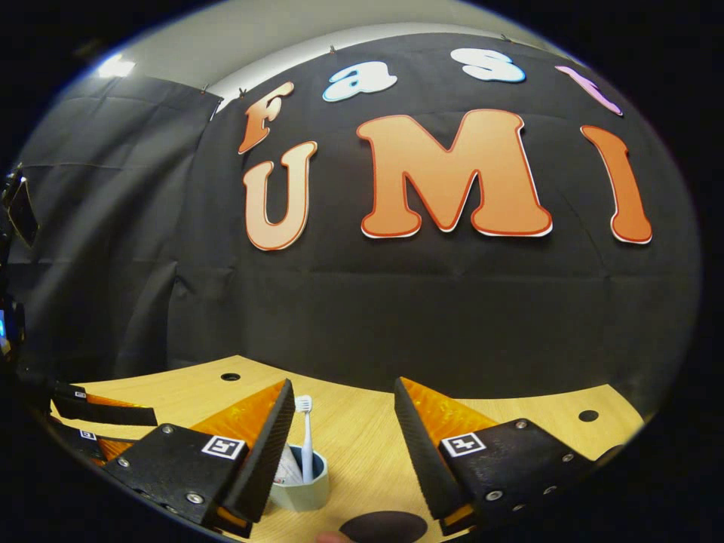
Looking at this photo, would you say the spot at pixel (x=385, y=437) is nearer to the camera than the spot at pixel (x=452, y=235)? (yes/no)
yes
How far from the camera would you say the spot at pixel (x=466, y=233) is?
39.2 cm
the camera and the spot at pixel (x=320, y=411) more than 30 cm apart? (yes/no)
yes
I'd like the distance from the camera to the spot at pixel (x=268, y=453).
7.2 cm
